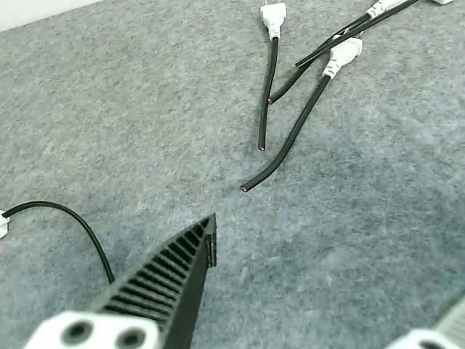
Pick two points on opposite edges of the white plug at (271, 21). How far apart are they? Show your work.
Actual span ≈ 1.8 cm
Edge pixels: (263, 21), (283, 21)
Apparent span = 283 − 263 = 20 px
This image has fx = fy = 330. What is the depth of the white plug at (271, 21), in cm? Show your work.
Distance = focal length × actual span / apparent span = 330 × 1.8 / 20 = 29.7 cm
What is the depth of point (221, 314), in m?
0.189
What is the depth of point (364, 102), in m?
0.238
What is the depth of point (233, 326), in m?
0.184
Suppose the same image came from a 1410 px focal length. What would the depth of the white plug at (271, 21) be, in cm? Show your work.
Distance = focal length × actual span / apparent span = 1410 × 1.8 / 20 = 126.9 cm
